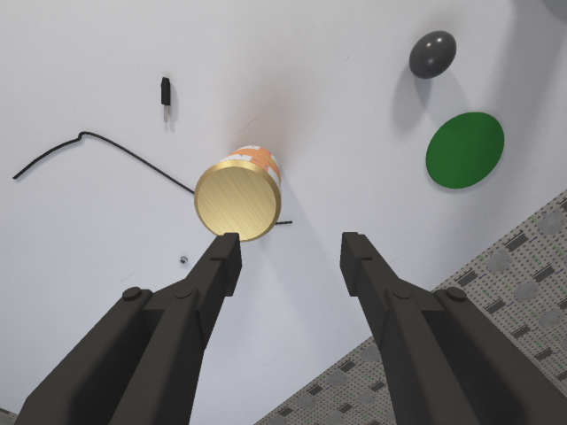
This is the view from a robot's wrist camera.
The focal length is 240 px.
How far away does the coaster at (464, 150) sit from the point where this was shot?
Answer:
28.0cm
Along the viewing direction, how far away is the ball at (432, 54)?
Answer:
21.6cm
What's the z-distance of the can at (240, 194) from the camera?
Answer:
17.2cm
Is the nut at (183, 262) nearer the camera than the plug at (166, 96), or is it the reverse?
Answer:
The plug
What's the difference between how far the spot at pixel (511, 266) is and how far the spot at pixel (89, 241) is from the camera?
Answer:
80.3cm
